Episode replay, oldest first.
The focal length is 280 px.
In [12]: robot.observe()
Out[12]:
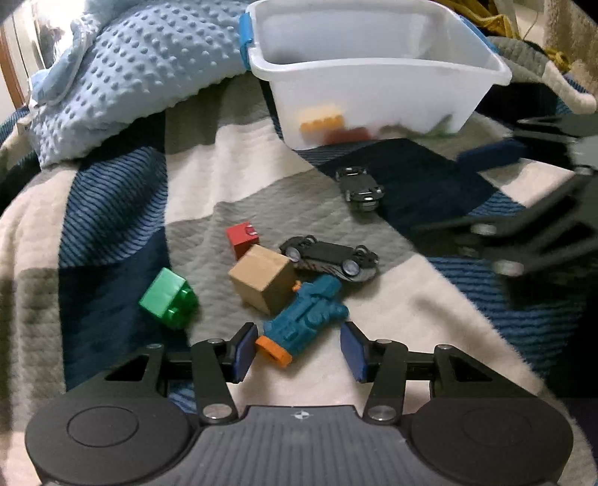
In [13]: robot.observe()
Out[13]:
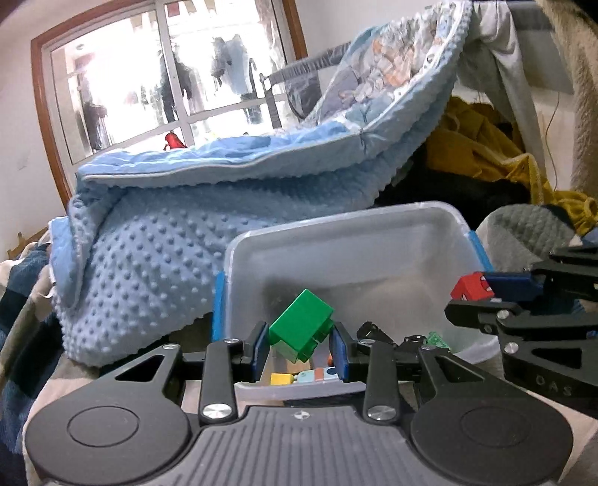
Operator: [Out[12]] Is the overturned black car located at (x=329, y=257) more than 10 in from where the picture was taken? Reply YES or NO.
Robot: NO.
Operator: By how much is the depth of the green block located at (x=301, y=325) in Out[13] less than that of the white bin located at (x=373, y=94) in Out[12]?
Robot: 3.7 in.
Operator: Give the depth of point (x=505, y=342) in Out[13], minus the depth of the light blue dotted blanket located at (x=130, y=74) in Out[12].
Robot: -4.5 in.
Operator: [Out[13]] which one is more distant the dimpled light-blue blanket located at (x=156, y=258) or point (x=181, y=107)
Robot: Point (x=181, y=107).
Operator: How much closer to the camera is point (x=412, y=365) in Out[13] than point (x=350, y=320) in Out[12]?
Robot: 2.9 in.
